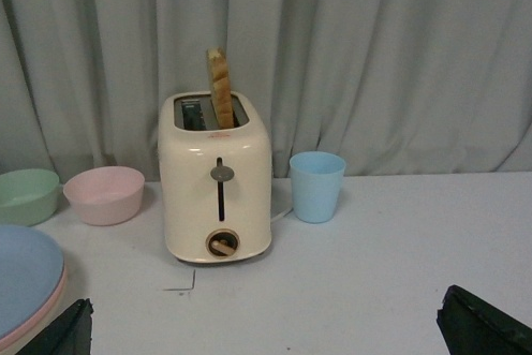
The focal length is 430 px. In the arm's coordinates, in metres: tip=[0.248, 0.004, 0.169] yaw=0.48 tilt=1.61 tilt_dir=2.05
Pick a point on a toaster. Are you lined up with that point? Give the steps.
Toaster: pixel (216, 192)
Where the gripper would land if lowered vertically: below the picture
Offset right in the picture ≈ -0.012 m
Offset up in the picture ≈ 0.342 m
Picture right, in the arm's axes = (cos(yaw), sin(yaw)) = (cos(0.48), sin(0.48)) = (0.887, 0.462)
Picture up, in the arm's axes = (-sin(yaw), cos(yaw)) = (-0.462, 0.887)
Move = offset right × picture right + offset up × picture up = -0.012 × (0.887, 0.462) + 0.342 × (-0.462, 0.887) = (-0.169, 0.298) m
New position = tip + move = (0.248, 0.004) + (-0.169, 0.298) = (0.079, 0.302) m
Distance to move = √((-0.169)² + 0.298²) = 0.343 m
Lined up (within 0.02 m)? 0.343 ≥ 0.02, so no
